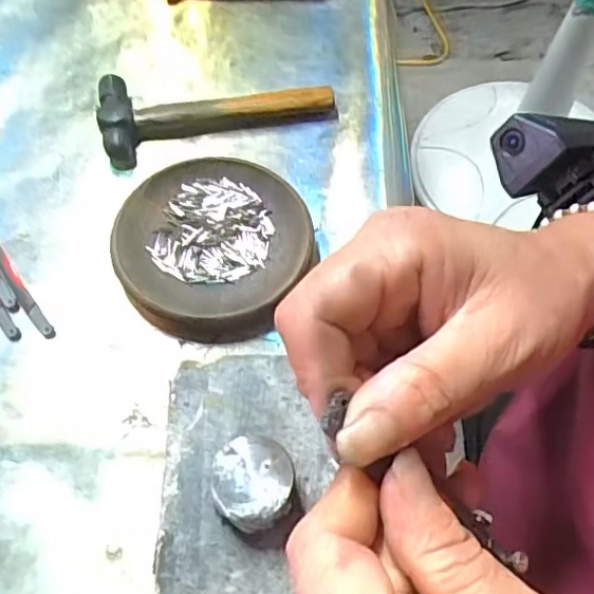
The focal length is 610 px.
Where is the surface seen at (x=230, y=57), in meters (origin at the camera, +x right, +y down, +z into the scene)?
(-0.049, -0.176, 0.452)

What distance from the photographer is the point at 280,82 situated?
0.439 metres

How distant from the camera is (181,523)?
0.857ft

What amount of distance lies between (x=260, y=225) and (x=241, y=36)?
6.95 inches

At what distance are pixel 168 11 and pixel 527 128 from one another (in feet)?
1.028

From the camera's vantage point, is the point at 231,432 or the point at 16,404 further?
the point at 16,404

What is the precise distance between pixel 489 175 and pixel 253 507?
0.937 meters

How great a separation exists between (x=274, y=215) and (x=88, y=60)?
0.196 m

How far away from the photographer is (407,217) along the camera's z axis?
18.4cm

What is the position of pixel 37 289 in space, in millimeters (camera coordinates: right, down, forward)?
(-148, -5, 351)

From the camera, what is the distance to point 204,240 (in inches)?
14.39

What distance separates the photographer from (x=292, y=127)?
1.369 feet

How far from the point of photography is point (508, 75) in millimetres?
1204

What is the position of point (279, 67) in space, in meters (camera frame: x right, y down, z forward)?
(-0.013, -0.166, 0.443)

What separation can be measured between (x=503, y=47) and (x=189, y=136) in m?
1.090

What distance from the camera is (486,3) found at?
1341 millimetres

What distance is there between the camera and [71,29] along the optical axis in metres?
0.458

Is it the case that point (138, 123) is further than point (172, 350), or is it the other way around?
point (138, 123)

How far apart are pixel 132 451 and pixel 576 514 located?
217 mm

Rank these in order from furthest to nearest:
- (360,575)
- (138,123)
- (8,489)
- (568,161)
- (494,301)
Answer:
(138,123)
(8,489)
(568,161)
(494,301)
(360,575)

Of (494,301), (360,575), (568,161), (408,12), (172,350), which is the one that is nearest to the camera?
(360,575)

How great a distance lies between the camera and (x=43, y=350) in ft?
1.100

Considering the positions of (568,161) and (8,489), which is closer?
(568,161)
